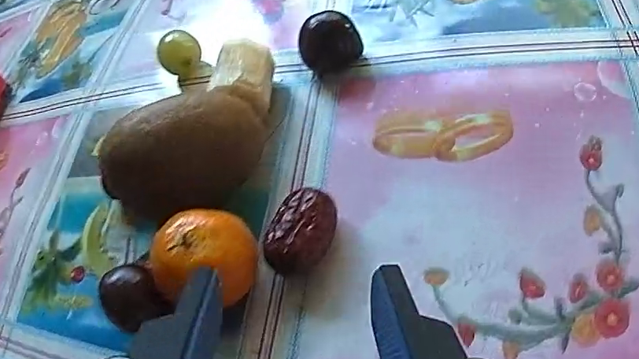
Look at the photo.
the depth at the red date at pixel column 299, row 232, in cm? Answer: 15.4cm
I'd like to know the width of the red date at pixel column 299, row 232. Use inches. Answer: 0.8in
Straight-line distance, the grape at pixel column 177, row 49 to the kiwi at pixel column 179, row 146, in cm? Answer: 8.7cm
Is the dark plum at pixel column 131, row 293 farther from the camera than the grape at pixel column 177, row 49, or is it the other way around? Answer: the grape
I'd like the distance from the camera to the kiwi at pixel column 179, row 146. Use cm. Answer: 16.5cm
